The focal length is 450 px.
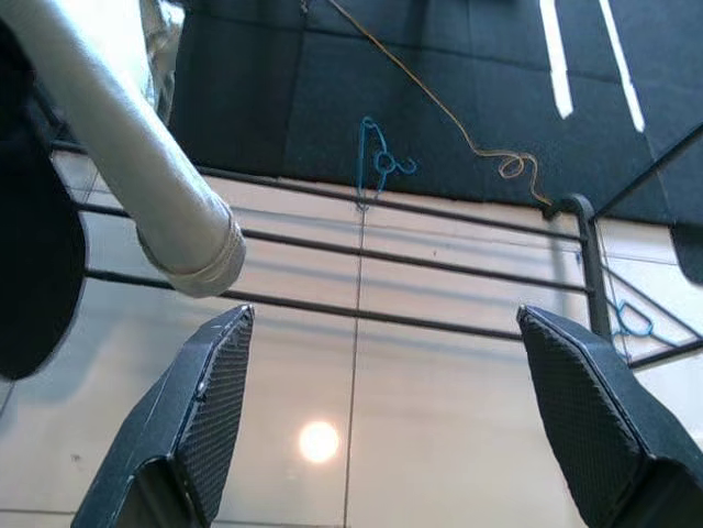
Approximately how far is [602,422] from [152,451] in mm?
75

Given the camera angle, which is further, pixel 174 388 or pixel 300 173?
pixel 300 173

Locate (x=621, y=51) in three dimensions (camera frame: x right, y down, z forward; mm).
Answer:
(774, -574, 1236)

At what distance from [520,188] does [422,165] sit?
0.235m

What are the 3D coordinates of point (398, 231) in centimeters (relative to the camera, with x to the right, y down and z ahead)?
(10.4, -4.8, 93.3)

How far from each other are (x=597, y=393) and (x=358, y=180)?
90.2 cm

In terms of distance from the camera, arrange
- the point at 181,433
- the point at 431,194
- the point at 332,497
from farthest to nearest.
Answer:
1. the point at 431,194
2. the point at 332,497
3. the point at 181,433

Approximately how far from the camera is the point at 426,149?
1.018 meters

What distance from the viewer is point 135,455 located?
66 mm

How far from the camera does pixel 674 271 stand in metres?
1.015

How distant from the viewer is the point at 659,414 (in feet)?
0.234

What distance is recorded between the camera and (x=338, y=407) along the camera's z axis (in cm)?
76.5

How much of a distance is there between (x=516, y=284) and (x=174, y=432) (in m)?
0.916

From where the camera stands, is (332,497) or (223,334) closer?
(223,334)

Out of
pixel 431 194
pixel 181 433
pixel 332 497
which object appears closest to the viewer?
pixel 181 433

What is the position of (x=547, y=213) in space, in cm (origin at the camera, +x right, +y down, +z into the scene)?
(44.9, -9.0, 98.7)

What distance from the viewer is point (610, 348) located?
0.086 metres

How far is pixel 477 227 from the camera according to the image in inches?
37.92

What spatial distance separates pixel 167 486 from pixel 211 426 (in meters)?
0.013

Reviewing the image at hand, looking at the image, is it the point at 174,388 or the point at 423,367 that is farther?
the point at 423,367

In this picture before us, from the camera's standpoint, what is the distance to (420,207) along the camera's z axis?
93.9 cm

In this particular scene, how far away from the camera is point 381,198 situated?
0.963 m

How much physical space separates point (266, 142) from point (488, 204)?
519mm
